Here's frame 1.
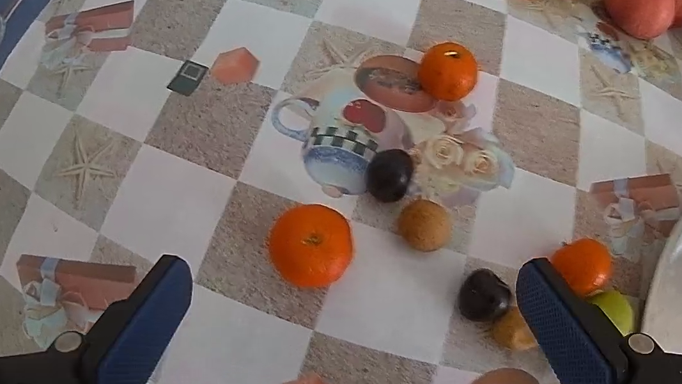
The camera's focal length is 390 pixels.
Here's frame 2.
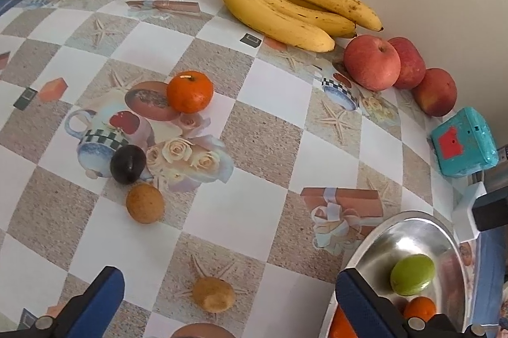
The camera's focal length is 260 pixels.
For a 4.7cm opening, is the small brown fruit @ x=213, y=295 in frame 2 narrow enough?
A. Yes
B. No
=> A
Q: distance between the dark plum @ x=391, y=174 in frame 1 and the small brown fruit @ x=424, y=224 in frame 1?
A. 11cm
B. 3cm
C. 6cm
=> B
